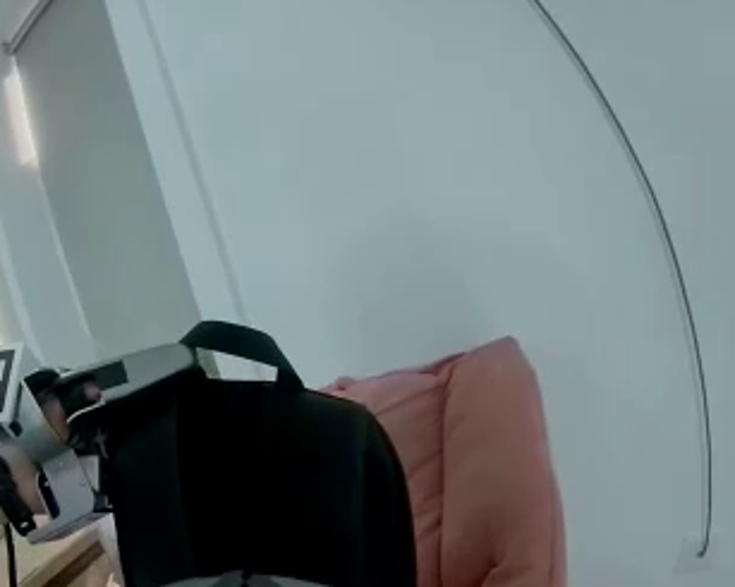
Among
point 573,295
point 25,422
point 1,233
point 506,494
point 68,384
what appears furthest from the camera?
point 1,233

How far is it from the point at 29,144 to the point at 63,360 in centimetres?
96.6

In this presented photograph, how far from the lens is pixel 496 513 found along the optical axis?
41.9 cm

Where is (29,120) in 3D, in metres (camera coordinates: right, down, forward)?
(-1.305, -0.860, 1.109)

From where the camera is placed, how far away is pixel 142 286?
1.024 m

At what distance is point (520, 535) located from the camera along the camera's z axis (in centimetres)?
37.8

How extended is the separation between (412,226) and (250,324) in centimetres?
37.3

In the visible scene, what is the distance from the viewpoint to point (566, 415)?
0.592 meters

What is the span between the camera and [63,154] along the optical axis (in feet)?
3.507

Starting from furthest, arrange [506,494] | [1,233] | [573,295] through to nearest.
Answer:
[1,233], [573,295], [506,494]

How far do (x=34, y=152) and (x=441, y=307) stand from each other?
1.656m

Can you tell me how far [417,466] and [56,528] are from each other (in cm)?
51.7

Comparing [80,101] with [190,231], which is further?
[80,101]

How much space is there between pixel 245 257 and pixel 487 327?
1.536ft

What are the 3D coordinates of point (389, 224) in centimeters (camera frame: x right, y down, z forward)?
(3.7, -11.7, 64.8)

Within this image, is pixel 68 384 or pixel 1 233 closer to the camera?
pixel 68 384

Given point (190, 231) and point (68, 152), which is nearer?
point (190, 231)

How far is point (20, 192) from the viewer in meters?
1.028

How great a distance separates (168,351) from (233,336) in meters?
0.051

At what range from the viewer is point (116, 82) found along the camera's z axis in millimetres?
976

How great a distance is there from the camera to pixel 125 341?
3.524 ft

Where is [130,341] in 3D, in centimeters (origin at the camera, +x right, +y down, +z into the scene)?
(-80.6, 13.0, 106.8)

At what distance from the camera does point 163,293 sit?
39.55 inches
